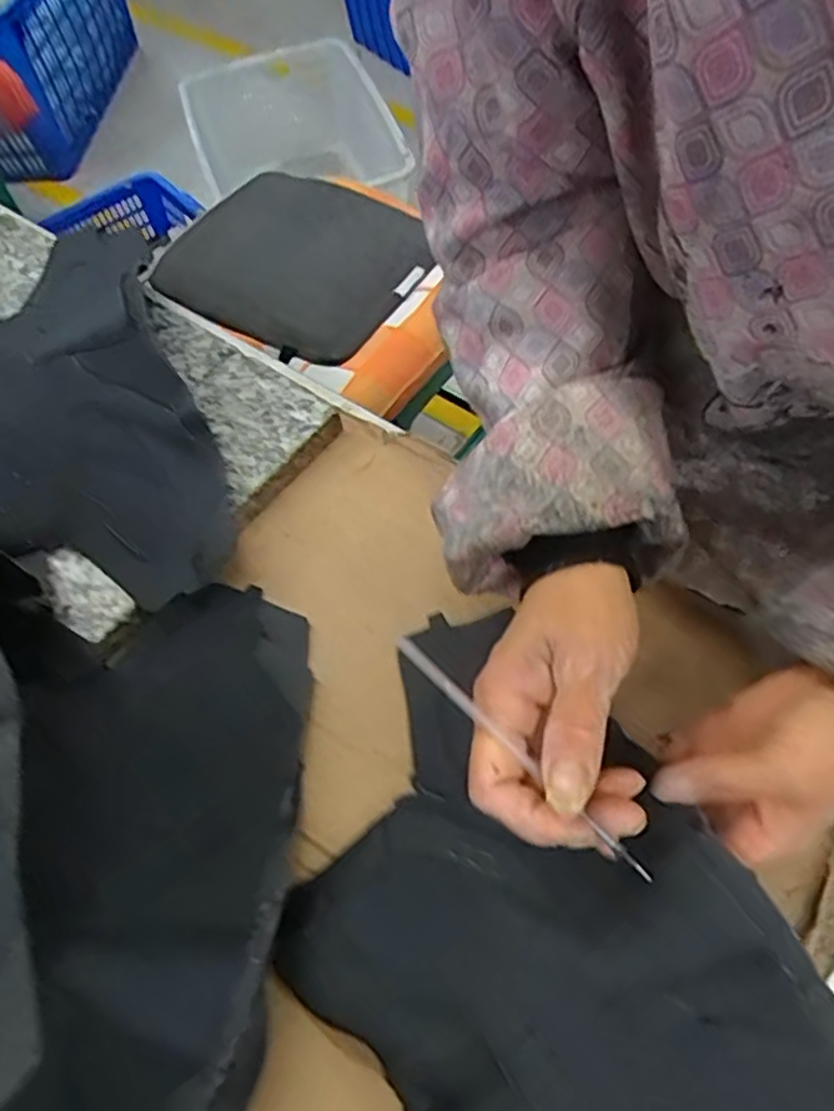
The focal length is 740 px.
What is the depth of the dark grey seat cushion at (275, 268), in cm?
90.0
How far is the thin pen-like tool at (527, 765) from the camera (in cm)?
27.1
